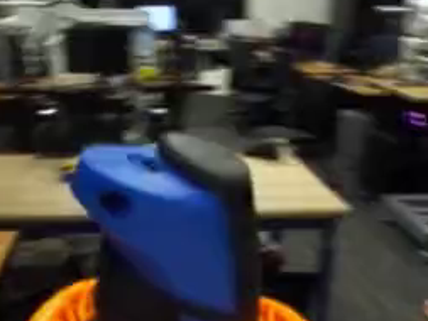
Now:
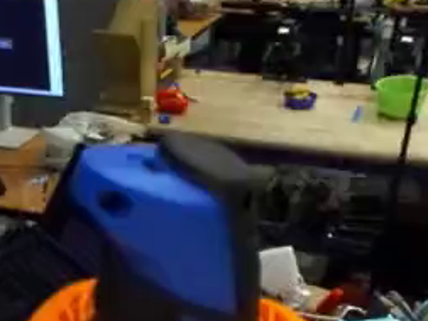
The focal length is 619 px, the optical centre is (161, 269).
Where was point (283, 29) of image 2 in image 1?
[49, 111]
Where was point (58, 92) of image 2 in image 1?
out of view
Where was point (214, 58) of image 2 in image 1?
out of view
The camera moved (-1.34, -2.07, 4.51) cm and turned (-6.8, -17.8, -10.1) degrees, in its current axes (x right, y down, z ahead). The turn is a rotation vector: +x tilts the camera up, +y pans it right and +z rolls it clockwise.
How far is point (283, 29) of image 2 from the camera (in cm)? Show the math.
Match in image 1: (49, 111)
Lens distortion: small
Without the rotation = (49, 111) rotated by (6.8, 17.8, 10.1) degrees = (279, 29)
Parallax in x = 279 − 283 = -4 px, too small to triangulate
Depth ≈ 284.1 cm
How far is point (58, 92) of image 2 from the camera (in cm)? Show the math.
Match in image 1: out of view, so can't triangulate
Depth ≈ 196.6 cm
